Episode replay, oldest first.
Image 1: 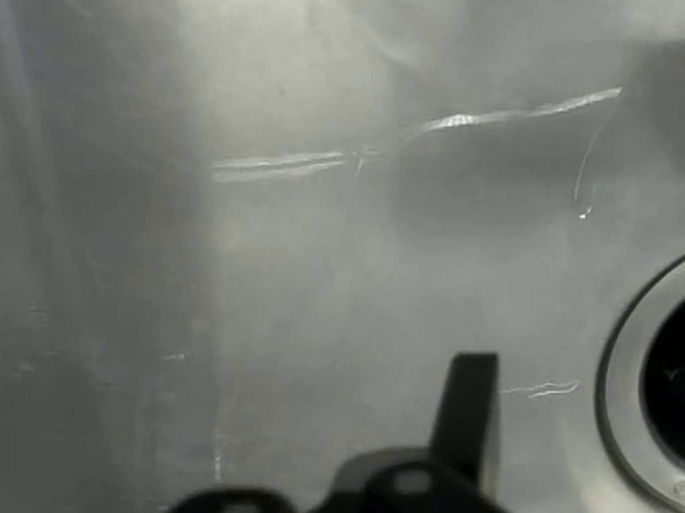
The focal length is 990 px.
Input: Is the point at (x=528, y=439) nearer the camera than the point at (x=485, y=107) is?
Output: Nope.
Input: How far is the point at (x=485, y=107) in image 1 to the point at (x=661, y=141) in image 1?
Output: Approx. 0.05 meters.
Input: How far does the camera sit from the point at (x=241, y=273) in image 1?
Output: Approx. 0.30 meters.
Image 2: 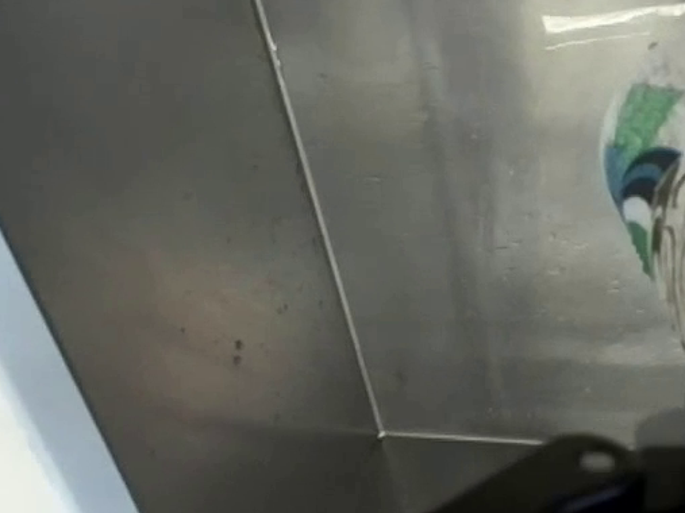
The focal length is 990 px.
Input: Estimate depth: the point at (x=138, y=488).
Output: Approx. 0.31 meters.
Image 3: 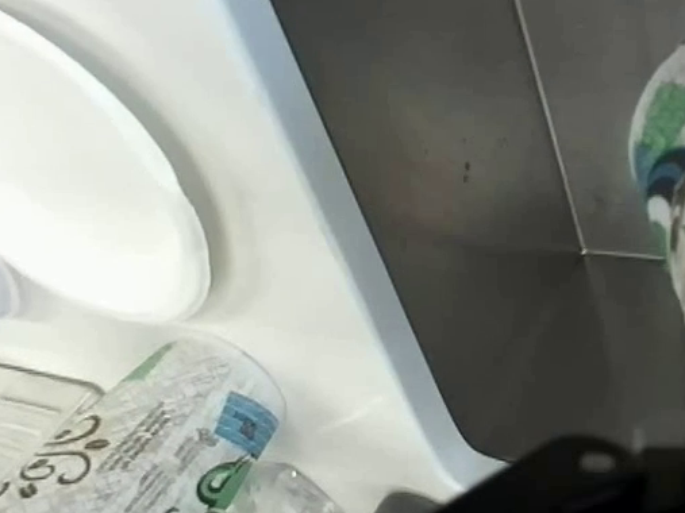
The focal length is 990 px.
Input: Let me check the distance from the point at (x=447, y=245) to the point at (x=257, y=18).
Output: Approx. 0.14 meters.
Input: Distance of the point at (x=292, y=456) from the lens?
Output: Approx. 0.48 meters.
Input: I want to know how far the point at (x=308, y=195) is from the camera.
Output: Approx. 0.35 meters.
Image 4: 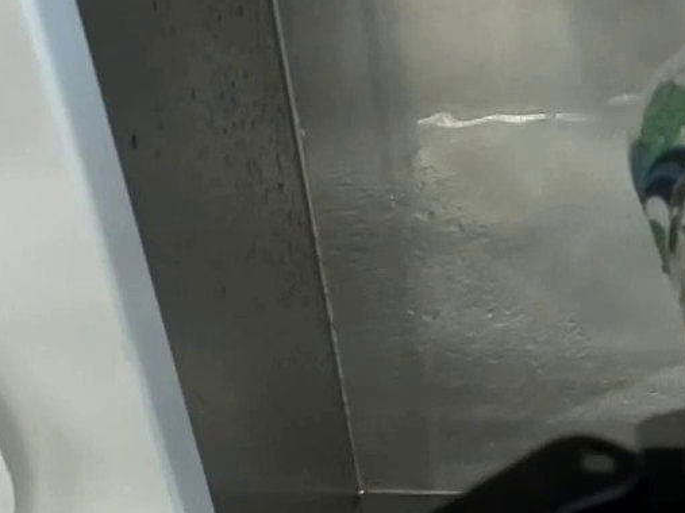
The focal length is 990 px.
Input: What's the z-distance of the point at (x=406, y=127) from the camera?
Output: Approx. 0.43 meters.
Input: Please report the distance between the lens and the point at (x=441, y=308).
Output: Approx. 0.47 meters.
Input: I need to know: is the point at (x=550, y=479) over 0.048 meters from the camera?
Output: Yep.
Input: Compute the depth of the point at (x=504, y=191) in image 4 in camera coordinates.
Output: Approx. 0.43 meters.
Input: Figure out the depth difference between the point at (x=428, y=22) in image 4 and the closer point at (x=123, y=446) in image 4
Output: Approx. 0.08 meters.
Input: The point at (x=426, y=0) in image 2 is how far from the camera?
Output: Approx. 0.34 meters.
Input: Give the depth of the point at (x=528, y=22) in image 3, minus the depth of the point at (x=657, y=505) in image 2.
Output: 0.34 meters.
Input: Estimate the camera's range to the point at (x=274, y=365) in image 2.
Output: Approx. 0.39 meters.
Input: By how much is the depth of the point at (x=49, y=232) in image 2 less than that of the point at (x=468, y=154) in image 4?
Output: 0.15 meters.
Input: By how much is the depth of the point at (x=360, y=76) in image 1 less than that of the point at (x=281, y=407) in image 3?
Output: 0.19 meters.
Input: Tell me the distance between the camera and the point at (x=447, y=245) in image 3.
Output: Approx. 0.42 meters.
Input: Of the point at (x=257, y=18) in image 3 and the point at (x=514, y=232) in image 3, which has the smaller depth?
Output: The point at (x=257, y=18) in image 3.
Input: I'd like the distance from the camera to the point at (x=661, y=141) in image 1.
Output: Approx. 0.26 meters.
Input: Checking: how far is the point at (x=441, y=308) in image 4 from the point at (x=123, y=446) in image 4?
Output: Approx. 0.19 meters.
